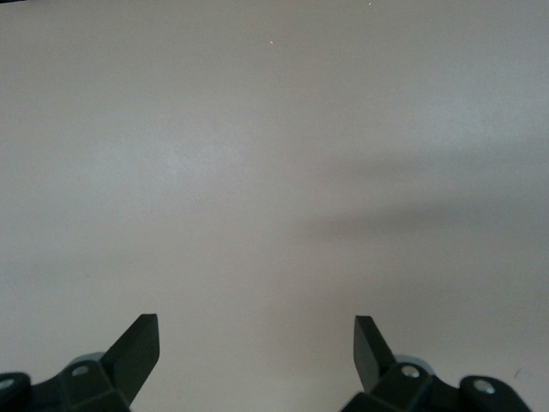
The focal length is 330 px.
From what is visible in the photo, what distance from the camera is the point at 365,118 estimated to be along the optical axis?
0.508 meters

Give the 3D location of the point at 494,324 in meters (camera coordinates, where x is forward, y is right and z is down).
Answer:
(0.543, 0.357, 0.188)

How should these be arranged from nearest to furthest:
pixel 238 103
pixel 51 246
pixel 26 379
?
pixel 26 379
pixel 238 103
pixel 51 246

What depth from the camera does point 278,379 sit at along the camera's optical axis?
58.4cm

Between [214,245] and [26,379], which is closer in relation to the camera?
[26,379]

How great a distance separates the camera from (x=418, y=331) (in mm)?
553

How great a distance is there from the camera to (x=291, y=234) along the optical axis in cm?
54.3

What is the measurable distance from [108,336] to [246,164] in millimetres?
425

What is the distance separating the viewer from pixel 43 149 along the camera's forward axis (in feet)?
1.820

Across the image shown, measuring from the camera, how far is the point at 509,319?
0.540 m

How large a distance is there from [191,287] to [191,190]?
0.167 metres

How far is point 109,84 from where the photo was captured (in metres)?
0.530

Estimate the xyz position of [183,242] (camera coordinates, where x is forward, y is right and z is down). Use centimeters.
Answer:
(55.9, -15.7, 5.4)

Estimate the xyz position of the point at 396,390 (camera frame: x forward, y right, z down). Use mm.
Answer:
(88, 32, 48)

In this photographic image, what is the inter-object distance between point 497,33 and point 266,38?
336 mm

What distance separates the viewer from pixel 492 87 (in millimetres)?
487

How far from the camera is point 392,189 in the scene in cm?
52.0

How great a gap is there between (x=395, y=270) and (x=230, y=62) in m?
0.422

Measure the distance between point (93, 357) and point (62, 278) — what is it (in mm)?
150

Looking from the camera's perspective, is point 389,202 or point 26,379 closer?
point 26,379

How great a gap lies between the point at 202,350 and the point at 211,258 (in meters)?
0.170

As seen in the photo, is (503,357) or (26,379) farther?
(503,357)

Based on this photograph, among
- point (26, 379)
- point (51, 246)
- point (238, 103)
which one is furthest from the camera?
point (51, 246)
